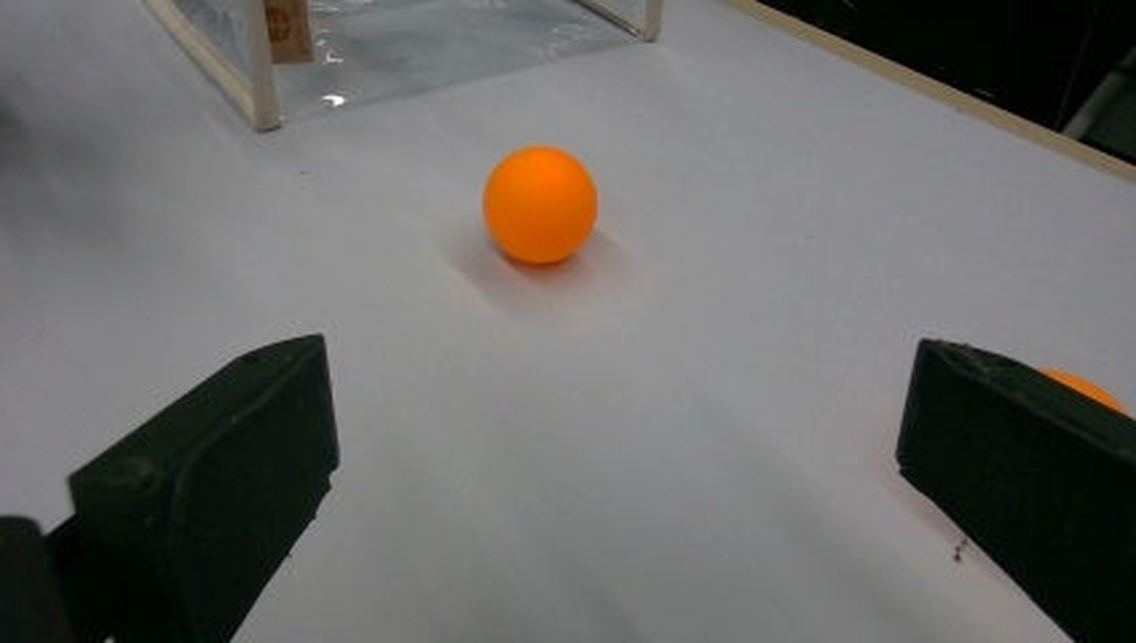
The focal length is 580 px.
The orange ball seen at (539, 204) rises 3.8 cm from the table.
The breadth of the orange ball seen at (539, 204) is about 3.8 cm.
